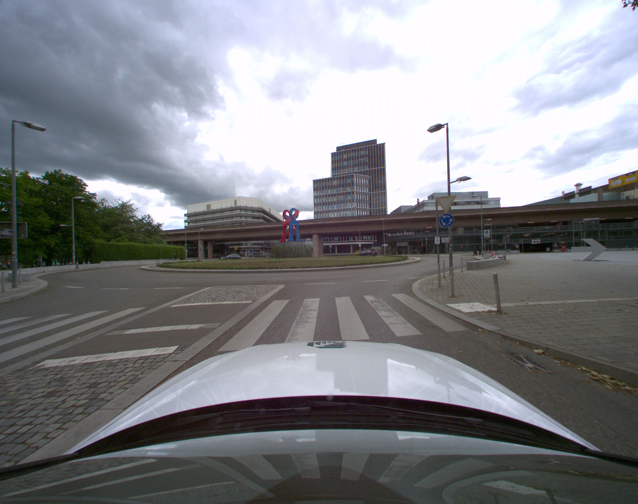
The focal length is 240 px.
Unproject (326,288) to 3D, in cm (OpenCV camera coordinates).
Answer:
(15, 155, 998)

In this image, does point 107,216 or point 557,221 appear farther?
point 557,221

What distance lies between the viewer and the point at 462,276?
11.5m

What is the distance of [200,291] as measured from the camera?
972 centimetres

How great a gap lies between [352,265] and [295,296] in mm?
13594

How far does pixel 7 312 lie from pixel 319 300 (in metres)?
9.65

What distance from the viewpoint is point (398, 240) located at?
70.6 m

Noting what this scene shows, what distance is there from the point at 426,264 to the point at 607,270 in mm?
11353

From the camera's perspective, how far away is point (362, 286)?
10.3m

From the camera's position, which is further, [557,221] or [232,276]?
[557,221]

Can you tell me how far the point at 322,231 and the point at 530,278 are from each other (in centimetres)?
7007

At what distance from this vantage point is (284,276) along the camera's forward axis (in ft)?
50.8

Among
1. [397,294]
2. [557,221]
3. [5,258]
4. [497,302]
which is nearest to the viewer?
[497,302]

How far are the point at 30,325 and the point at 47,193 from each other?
4880 cm

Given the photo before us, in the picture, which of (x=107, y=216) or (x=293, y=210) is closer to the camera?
(x=293, y=210)

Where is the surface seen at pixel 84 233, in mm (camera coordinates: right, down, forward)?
(-37706, -2643, 37586)

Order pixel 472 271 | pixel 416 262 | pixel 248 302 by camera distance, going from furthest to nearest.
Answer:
pixel 416 262 → pixel 472 271 → pixel 248 302

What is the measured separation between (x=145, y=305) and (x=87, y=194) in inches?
1889

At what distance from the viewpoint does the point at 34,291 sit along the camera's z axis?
35.8 feet

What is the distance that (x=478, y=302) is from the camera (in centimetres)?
642

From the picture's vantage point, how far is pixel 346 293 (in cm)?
869

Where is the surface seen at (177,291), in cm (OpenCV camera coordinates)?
(-638, 175, 1046)

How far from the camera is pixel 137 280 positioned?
1528 cm
